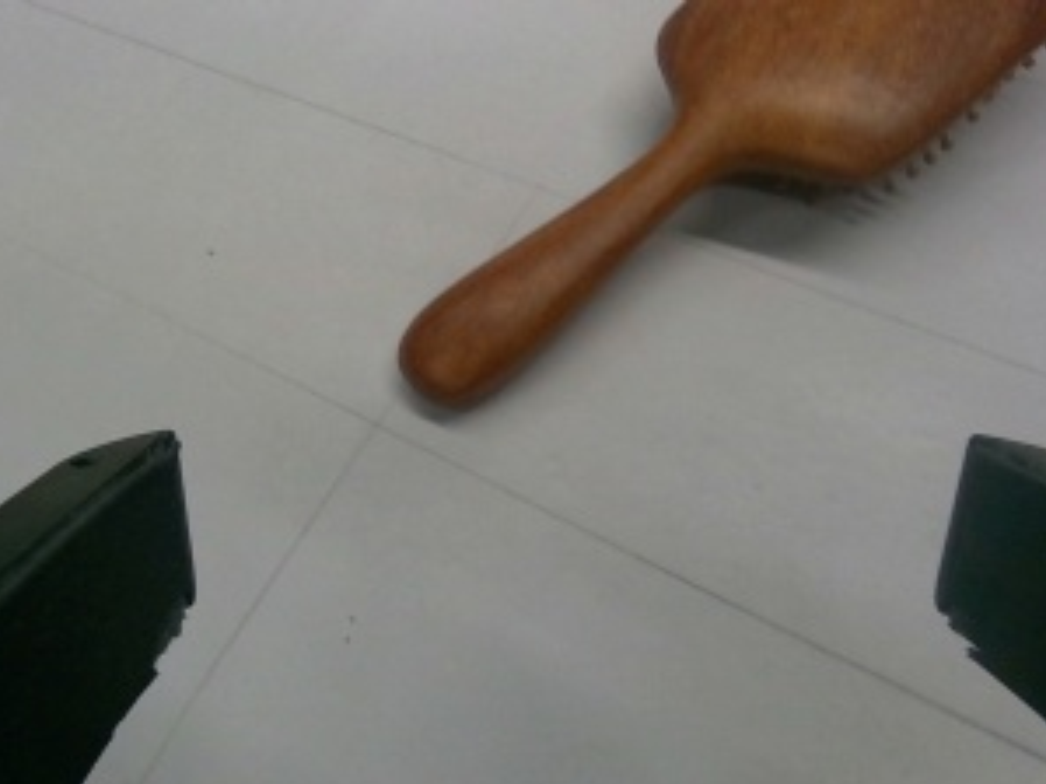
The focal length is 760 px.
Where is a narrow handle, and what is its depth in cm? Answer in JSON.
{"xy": [495, 316], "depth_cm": 19.7}
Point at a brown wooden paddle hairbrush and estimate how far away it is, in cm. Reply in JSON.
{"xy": [820, 85], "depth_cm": 19.6}
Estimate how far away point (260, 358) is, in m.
0.220
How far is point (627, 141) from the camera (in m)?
0.244
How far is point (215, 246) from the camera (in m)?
0.239
